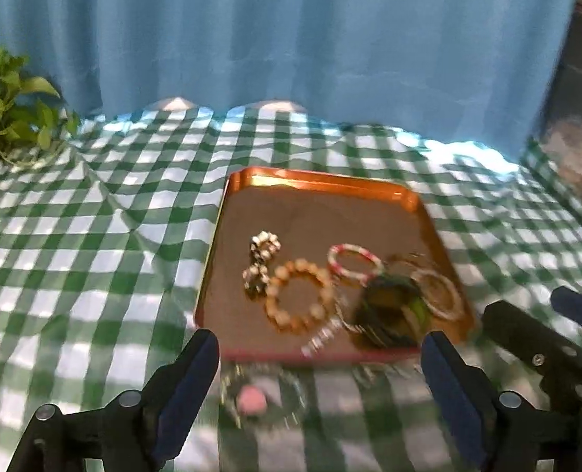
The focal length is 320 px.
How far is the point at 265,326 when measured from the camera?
0.853ft

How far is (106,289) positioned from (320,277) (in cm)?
20.6

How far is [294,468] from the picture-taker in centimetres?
17.4

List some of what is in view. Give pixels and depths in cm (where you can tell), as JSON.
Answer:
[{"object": "black-and-white bead strand", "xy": [259, 261]}, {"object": "blue curtain", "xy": [265, 8], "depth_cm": 44.2}, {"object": "pink-and-white ring", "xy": [354, 261]}, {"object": "tan bead ring", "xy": [299, 295]}, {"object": "thin chain", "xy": [301, 398]}, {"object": "orange tray", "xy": [317, 186], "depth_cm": 41.6}]

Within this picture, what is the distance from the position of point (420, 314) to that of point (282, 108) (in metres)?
0.484

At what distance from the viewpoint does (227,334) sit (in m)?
0.251

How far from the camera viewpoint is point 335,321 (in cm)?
26.2

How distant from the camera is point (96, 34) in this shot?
0.403m

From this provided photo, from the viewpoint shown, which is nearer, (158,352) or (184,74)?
(158,352)

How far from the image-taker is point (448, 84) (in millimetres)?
470

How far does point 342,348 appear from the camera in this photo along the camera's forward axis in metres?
0.245

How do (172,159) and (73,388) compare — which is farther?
(172,159)

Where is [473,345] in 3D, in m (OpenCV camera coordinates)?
(0.168, 0.101, 0.249)

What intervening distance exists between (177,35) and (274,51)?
0.180m

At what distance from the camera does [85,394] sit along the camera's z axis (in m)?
0.189

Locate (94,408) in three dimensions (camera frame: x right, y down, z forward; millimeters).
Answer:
(-152, 127, 183)

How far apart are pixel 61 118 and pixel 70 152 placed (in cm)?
10.0

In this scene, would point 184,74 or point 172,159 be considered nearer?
point 172,159
